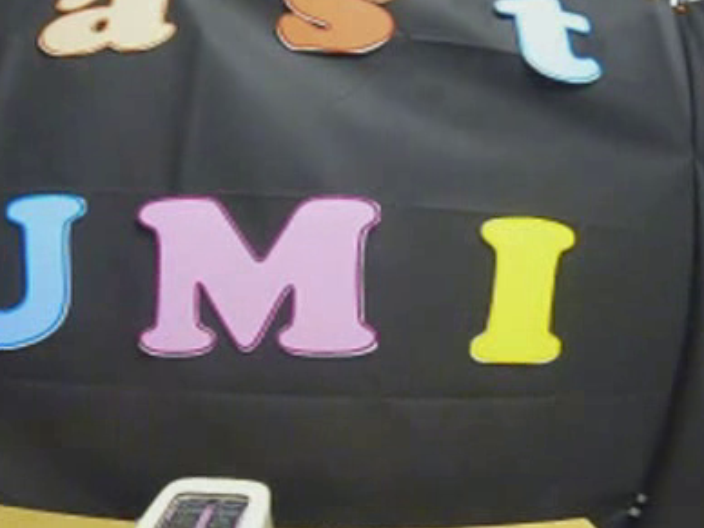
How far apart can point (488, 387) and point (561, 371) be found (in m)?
0.14

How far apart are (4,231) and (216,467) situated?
562 mm

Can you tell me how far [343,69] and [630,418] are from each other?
33.36 inches

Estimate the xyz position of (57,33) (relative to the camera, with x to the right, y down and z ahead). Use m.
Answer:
(-0.487, -0.487, 0.753)

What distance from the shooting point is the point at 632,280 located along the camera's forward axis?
877 millimetres

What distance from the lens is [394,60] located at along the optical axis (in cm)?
82.5

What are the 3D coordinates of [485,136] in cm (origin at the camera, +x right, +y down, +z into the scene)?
(21.2, -23.8, 84.2)

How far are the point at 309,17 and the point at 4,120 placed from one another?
1.746 feet

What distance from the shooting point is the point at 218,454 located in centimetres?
80.0

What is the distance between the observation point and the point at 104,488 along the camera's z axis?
777 millimetres

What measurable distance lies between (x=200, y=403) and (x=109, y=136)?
0.50m

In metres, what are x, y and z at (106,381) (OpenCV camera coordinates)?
(-0.384, 0.197, 0.779)

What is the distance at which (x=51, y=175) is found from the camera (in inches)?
30.01

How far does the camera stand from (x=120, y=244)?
78.2cm

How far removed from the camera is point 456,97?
83.6cm

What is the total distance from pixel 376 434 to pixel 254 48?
72.7cm

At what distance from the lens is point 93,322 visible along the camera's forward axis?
775mm

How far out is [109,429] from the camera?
2.556ft
